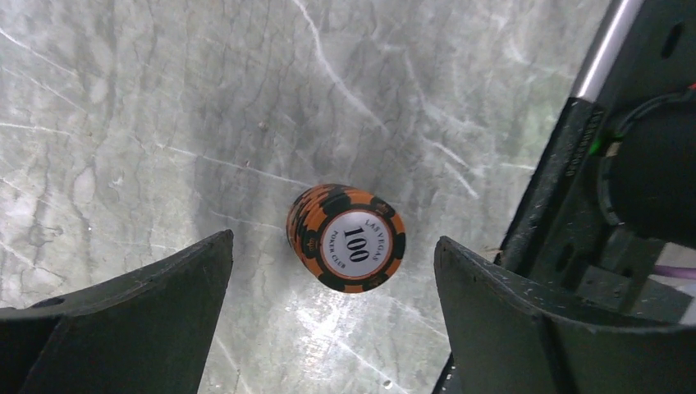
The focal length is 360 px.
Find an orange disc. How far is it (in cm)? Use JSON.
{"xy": [344, 226], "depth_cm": 13.3}
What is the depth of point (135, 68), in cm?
13.8
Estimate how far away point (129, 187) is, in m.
0.147
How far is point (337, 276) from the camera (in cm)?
13.7
